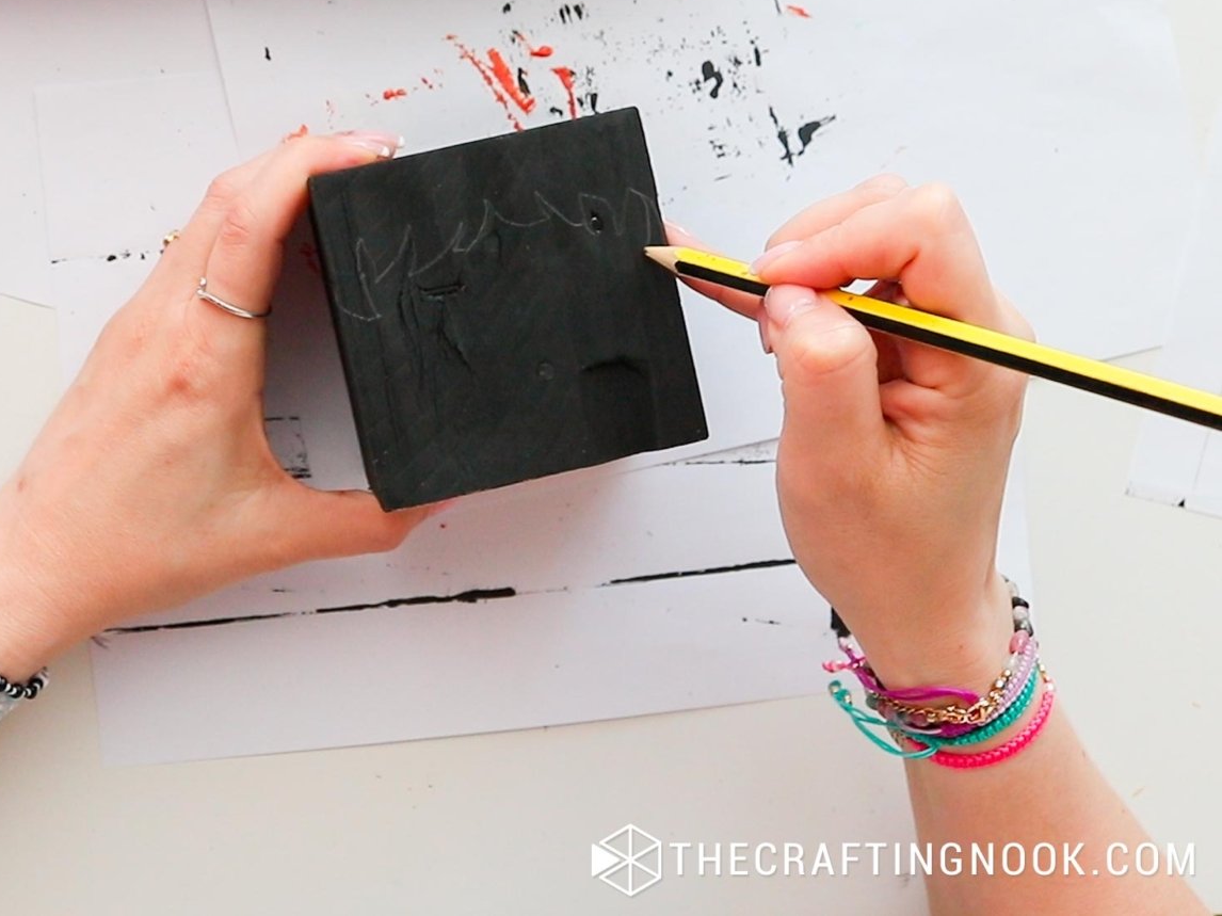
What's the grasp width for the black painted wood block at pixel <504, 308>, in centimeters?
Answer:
9.1 centimeters
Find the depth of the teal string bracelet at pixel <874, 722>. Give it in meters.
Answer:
0.476 meters
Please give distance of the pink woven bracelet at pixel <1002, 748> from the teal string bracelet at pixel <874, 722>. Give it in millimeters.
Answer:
32 millimeters
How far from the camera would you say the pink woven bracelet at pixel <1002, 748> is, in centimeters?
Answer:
46.6 centimeters
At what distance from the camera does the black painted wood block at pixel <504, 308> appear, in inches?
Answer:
18.6 inches
